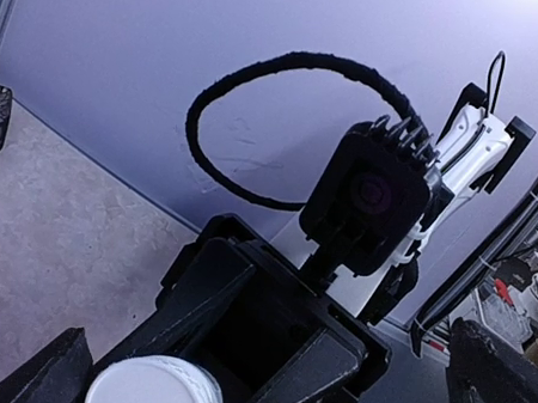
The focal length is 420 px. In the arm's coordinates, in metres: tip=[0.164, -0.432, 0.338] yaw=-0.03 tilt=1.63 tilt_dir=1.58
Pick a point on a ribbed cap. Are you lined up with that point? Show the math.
Ribbed cap: pixel (151, 397)
Spot straight below the gripper: (226, 397)
Offset right in the image ≈ -0.024 m
Offset up in the image ≈ -0.015 m
Image right, in the arm's axes = (cos(yaw), sin(yaw)) = (cos(-0.03), sin(-0.03)) = (1.000, -0.030)
Image up, in the arm's axes = (-sin(yaw), cos(yaw)) = (0.030, 1.000)
Move = offset right * image right + offset up * image up = -0.024 * (1.000, -0.030) + (-0.015) * (0.030, 1.000) = (-0.024, -0.014) m
New position = tip + move = (0.164, -0.432) + (-0.024, -0.014) = (0.140, -0.446) m
Length of the move = sqrt((-0.024)^2 + (-0.014)^2) = 0.028 m
Lined up (within 0.02 m)? 0.028 >= 0.02, so no
